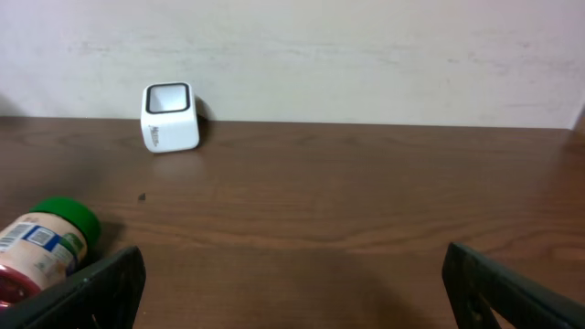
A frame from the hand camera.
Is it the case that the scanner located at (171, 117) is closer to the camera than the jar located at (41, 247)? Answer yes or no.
no
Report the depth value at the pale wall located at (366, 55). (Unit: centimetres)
53.3 cm
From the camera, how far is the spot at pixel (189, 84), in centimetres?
58.1 cm
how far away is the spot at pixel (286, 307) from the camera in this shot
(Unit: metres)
0.257 m
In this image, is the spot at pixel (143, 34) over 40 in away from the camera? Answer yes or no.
no
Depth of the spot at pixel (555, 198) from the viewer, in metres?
0.388 m
